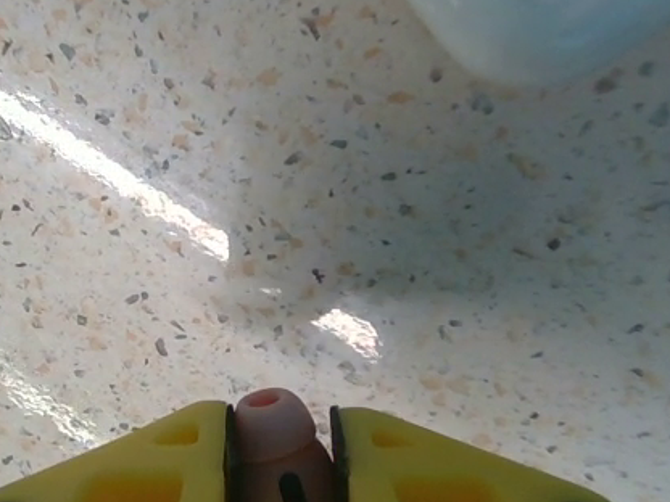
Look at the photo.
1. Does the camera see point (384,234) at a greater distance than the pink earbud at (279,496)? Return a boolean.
true
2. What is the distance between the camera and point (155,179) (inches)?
About 4.3 in.
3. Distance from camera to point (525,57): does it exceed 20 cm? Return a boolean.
false
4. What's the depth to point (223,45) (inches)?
Close to 3.9 in.
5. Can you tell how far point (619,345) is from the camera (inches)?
I'd estimate 4.6 in.
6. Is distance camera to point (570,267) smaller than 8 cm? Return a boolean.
false
